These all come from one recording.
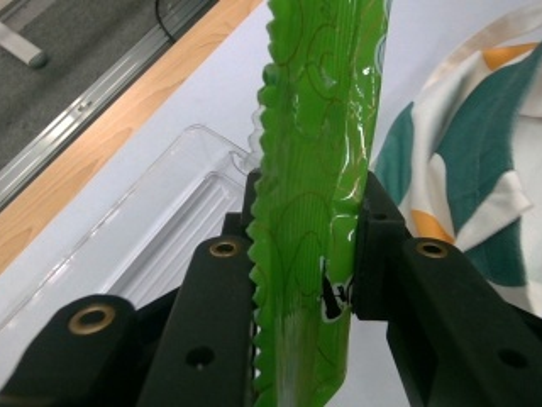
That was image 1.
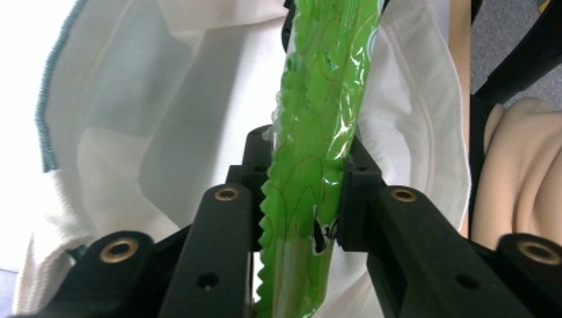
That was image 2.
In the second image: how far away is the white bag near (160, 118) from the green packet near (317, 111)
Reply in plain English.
Close to 15.9 cm.

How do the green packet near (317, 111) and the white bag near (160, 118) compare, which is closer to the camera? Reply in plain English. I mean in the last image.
The green packet sits closer.

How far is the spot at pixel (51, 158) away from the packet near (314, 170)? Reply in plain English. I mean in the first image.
Around 127.5 cm, point to point.

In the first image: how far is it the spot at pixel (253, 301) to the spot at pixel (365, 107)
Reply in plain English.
About 5.2 cm apart.

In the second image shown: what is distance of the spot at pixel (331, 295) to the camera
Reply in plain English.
16.6 cm or so.

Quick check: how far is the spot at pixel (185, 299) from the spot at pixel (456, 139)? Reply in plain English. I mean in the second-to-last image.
About 25.7 cm, straight-line.

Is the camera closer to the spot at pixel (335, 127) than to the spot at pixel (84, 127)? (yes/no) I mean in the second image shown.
Yes.

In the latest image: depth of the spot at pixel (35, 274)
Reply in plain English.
About 7.7 cm from the camera.

